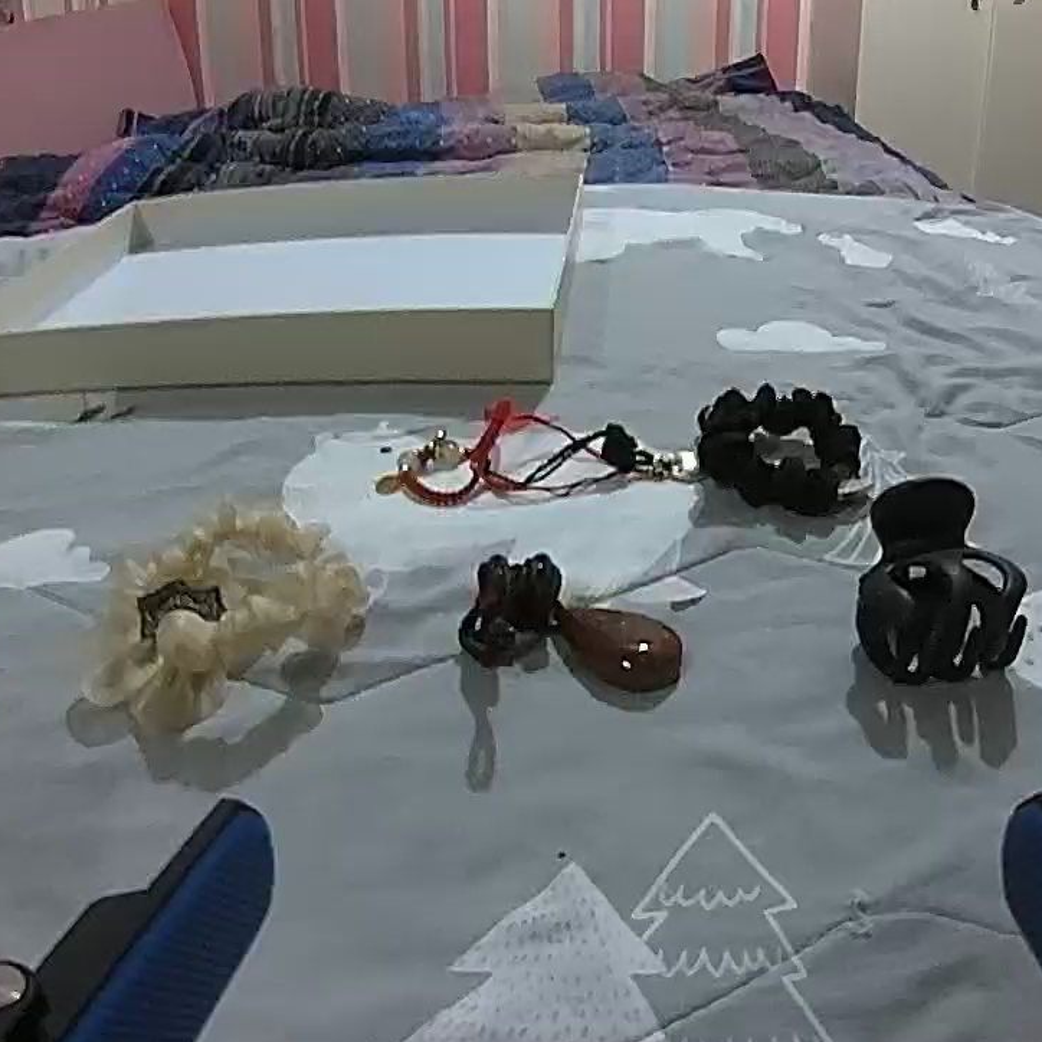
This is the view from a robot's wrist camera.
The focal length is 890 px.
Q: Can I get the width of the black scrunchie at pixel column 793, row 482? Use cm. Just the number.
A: 6.0
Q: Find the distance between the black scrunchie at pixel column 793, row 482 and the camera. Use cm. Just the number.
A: 29.6
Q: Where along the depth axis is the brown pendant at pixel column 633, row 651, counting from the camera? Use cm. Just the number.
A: 23.4
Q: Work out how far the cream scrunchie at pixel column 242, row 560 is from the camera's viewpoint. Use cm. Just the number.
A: 24.5
